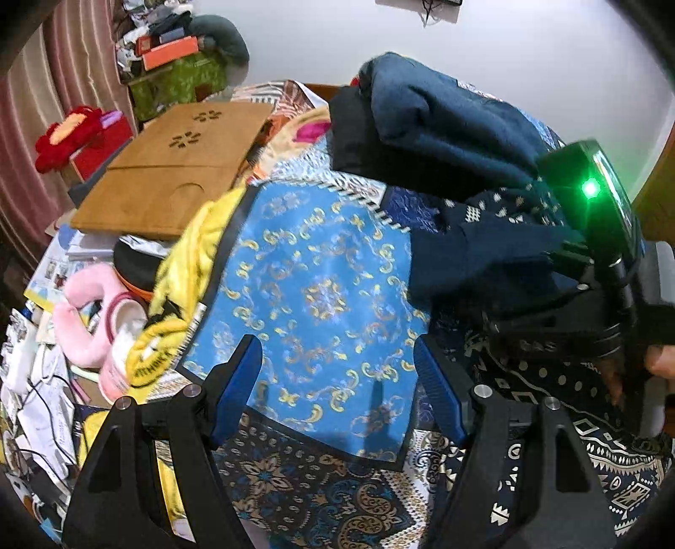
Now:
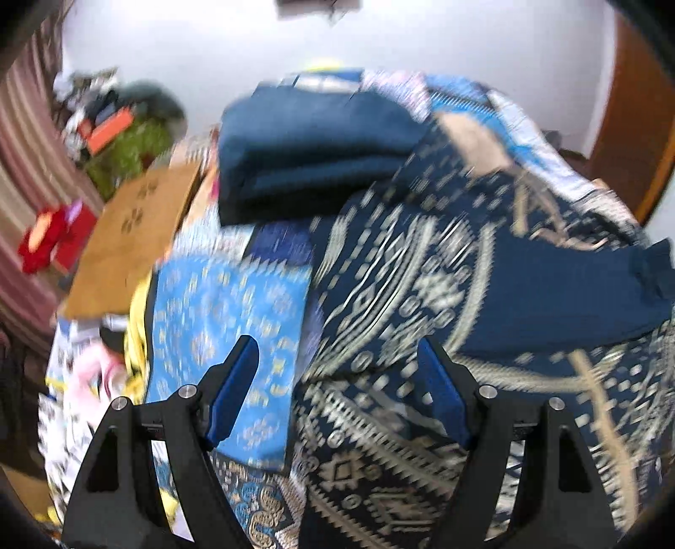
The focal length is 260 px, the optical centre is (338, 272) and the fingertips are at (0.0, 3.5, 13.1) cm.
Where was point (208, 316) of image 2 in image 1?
[340, 257]
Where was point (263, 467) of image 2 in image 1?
[374, 459]
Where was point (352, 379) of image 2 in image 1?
[495, 361]
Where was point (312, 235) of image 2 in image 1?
[446, 214]
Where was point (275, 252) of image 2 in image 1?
[404, 218]
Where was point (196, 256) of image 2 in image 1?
[321, 189]
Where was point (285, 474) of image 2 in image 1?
[397, 468]
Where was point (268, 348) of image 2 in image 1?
[404, 317]
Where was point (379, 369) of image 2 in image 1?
[518, 355]
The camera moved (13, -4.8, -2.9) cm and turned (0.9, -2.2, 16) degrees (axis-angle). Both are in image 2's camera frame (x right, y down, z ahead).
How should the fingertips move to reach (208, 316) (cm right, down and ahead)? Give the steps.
In image 1: (340, 257)
Lens distortion: too large to triangulate
Depth by eye ≈ 22.7 cm
Right of the camera ≈ -12.6 cm
Down from the camera ≈ 4.2 cm
Offset = (right, down, depth) - fingertips = (-12.6, 4.2, 22.7) - (0.0, 3.5, 13.1) = (-12.6, 0.7, 9.6) cm
Between the fingers? no
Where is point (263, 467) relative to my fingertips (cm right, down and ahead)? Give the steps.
In image 1: (374, 459)
Lens distortion: too large to triangulate
Depth by eye ≈ 17.0 cm
Right of the camera ≈ -6.4 cm
Down from the camera ≈ 16.7 cm
Offset = (right, down, depth) - fingertips = (-6.4, 16.7, 17.0) - (0.0, 3.5, 13.1) = (-6.4, 13.2, 3.9) cm
Between the fingers? no
